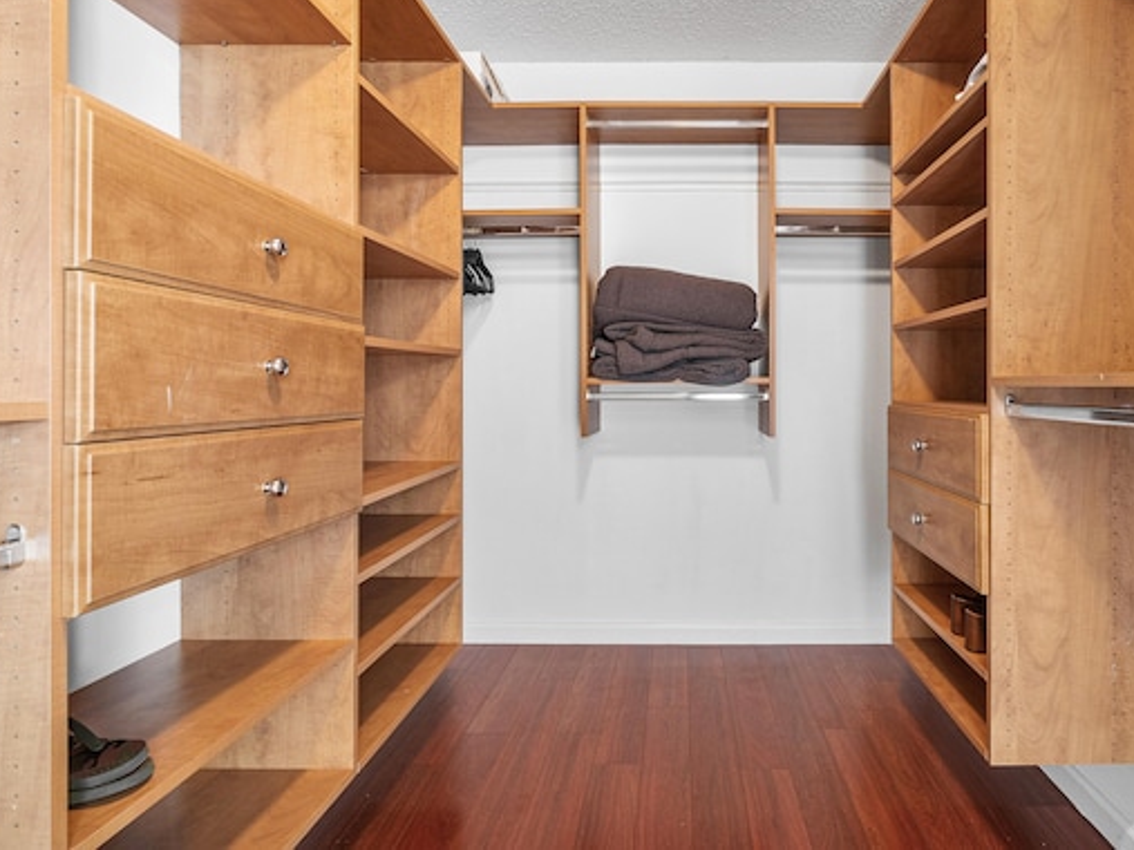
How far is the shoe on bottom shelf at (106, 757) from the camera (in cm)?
94.3
